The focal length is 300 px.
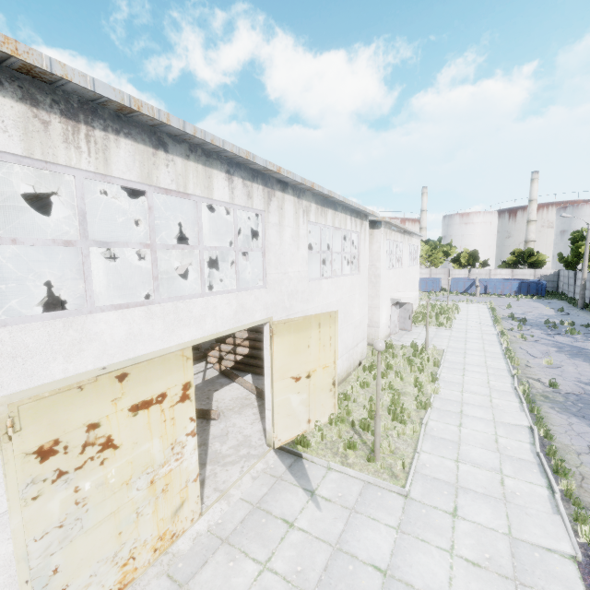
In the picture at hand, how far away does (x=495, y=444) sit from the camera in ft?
29.5

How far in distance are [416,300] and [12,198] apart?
104 feet

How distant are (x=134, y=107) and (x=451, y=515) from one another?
9.90m

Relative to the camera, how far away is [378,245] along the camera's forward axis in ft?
60.3

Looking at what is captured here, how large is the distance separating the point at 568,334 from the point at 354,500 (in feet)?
76.9

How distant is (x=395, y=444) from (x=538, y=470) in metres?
3.64

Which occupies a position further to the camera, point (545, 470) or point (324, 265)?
point (324, 265)

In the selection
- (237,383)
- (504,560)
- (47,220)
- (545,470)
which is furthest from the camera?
(47,220)

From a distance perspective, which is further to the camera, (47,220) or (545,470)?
(47,220)

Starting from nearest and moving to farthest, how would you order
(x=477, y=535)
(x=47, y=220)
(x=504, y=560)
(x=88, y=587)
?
(x=88, y=587)
(x=504, y=560)
(x=477, y=535)
(x=47, y=220)

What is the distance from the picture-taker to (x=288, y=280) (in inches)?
360

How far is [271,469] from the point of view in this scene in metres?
8.05

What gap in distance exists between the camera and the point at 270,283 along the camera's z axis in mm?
8336

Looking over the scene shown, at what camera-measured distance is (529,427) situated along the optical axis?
9.89 m

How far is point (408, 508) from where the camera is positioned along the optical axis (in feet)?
22.1

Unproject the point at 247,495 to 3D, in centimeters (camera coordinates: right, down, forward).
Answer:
(-116, 488, 718)

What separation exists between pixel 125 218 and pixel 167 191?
15.1 metres

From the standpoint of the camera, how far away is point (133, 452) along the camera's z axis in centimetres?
504

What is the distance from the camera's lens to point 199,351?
18.3 metres

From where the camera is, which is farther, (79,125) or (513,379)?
(513,379)

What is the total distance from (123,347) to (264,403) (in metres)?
7.72

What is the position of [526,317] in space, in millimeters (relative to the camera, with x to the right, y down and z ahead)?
(21810, 2125, 27750)

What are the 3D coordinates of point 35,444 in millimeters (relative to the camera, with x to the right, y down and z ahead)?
(-3407, 1967, 3873)
